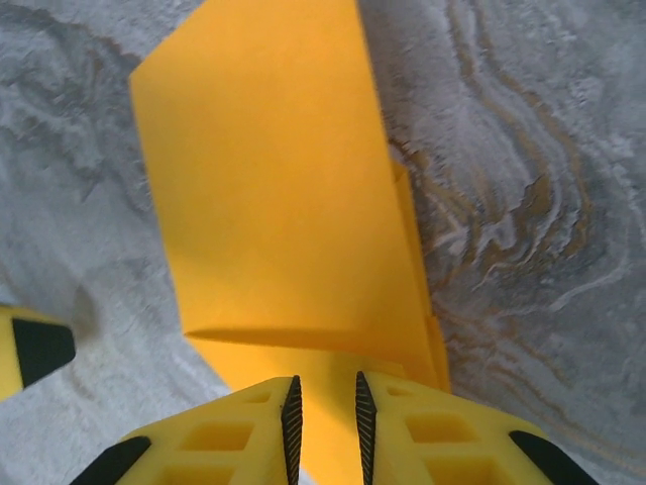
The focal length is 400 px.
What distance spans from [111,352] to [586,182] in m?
0.183

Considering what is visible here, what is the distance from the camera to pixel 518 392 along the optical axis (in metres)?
0.102

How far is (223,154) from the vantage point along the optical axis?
0.422 ft

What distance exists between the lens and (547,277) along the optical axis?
0.320ft

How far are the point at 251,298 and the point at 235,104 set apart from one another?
0.062 metres

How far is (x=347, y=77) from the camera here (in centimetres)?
10.4

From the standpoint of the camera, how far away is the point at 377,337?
10.6 cm

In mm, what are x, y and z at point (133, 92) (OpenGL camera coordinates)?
(-75, 59, -154)

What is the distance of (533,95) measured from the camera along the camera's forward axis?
97 millimetres

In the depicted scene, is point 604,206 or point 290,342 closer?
point 604,206

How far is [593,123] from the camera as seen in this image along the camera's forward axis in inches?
3.61

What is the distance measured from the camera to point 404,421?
68 millimetres

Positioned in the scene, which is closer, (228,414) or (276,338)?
(228,414)

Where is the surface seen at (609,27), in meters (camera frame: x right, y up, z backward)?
(0.065, 0.049, -0.090)

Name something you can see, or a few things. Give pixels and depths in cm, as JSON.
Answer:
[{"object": "paper", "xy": [273, 202], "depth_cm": 11.9}]

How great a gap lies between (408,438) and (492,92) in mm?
85

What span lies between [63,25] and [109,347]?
0.466 feet

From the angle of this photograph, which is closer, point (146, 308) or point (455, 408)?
point (455, 408)
